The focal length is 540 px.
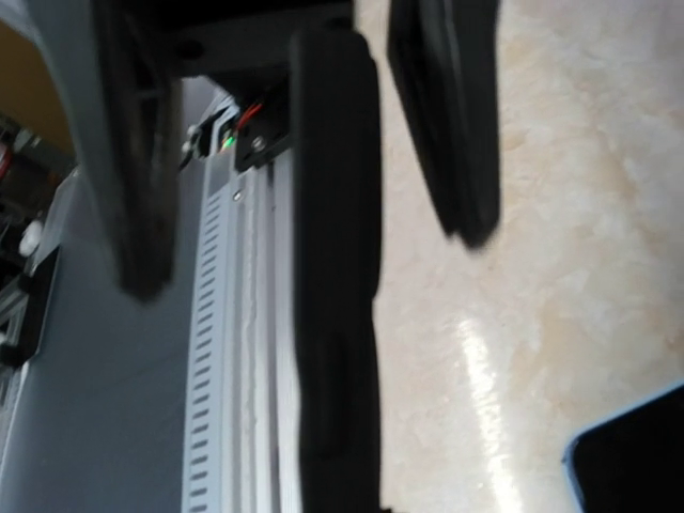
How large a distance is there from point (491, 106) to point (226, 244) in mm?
370

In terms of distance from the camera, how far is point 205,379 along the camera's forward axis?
0.378m

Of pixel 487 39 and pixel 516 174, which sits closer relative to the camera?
pixel 487 39

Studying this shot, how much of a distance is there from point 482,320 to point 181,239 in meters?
0.315

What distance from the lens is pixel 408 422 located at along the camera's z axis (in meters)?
0.265

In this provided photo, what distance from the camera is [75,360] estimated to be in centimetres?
53.1

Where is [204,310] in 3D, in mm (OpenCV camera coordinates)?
(-103, 42, 416)

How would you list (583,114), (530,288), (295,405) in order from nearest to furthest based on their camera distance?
(530,288) → (583,114) → (295,405)

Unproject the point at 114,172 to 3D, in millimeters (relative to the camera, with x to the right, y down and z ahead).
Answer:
(-35, -13, 83)

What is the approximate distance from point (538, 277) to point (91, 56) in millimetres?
224

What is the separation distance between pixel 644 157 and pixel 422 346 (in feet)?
0.481

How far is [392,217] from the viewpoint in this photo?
335mm

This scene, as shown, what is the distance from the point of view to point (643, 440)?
0.183m

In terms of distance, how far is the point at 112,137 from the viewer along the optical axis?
83mm

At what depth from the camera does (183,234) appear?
0.490 meters

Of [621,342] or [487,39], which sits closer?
[487,39]

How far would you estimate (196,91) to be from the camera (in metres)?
0.635

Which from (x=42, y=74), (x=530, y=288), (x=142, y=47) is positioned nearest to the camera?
(x=142, y=47)

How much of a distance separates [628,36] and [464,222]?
0.849 feet

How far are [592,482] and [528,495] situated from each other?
3.3 cm

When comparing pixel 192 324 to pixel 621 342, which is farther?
pixel 192 324

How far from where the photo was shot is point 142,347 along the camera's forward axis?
45.3 centimetres

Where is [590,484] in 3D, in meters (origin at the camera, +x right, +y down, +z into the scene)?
(0.097, 0.087, 0.188)
